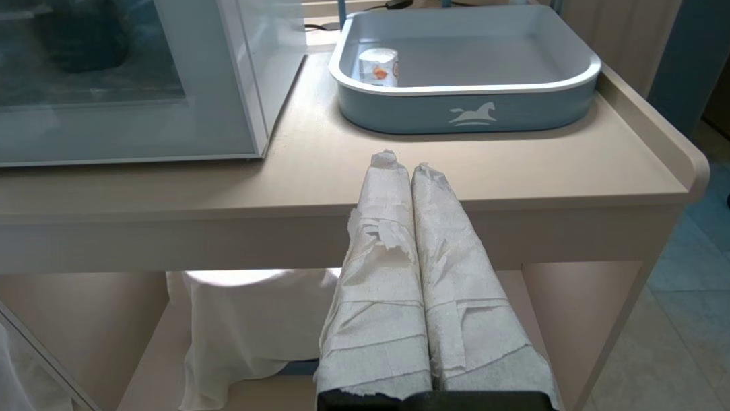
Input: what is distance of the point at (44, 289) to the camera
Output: 655 mm.
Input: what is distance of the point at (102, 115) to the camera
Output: 472 mm.
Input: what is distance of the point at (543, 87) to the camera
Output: 492 mm.
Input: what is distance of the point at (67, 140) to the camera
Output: 493 mm.
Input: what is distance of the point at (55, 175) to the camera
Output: 517 mm.
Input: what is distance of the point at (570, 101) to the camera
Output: 512 mm.
